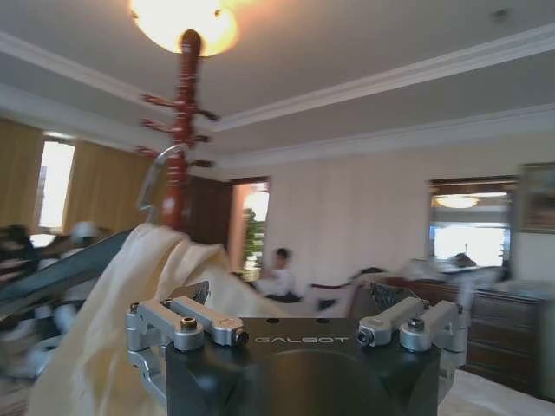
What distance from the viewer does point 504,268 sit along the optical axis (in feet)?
9.10

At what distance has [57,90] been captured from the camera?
3640 millimetres

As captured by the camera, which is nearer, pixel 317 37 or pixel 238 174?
pixel 317 37

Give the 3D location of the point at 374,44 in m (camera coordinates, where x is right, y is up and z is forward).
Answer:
(0.749, 1.235, 2.504)

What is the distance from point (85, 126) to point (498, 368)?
4980 millimetres

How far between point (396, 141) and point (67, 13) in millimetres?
3298

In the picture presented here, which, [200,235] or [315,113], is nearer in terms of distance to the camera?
[315,113]

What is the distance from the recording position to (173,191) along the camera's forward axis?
3.501ft

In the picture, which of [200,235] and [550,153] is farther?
[200,235]

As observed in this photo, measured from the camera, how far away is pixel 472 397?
1.22 m

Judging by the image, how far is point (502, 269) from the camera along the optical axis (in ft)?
9.02

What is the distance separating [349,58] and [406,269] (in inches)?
76.24

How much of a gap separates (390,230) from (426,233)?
0.39 m

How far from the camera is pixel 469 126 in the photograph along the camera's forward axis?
3.35m

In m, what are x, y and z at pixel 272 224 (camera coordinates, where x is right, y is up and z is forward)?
(-0.007, -0.194, 4.988)

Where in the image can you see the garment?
(104, 325)

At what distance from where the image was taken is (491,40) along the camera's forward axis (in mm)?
2324

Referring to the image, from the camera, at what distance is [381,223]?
3.85m
